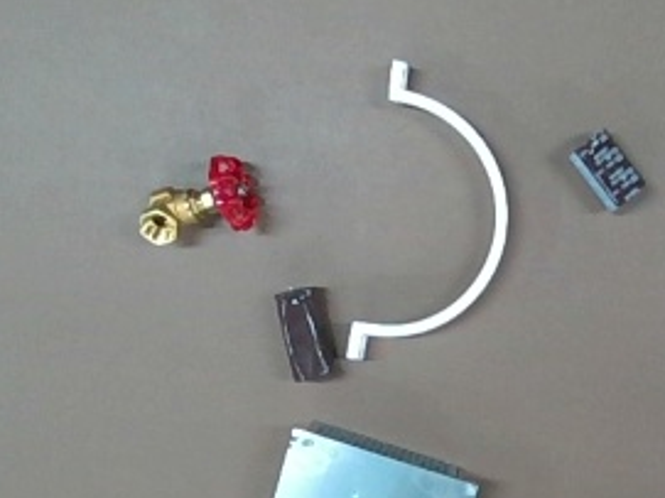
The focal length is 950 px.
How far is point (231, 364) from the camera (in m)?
0.674
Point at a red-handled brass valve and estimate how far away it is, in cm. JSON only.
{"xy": [231, 199], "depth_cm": 61.2}
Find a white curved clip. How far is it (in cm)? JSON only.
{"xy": [401, 91], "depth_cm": 61.9}
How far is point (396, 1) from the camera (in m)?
0.628
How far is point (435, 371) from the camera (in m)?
0.665
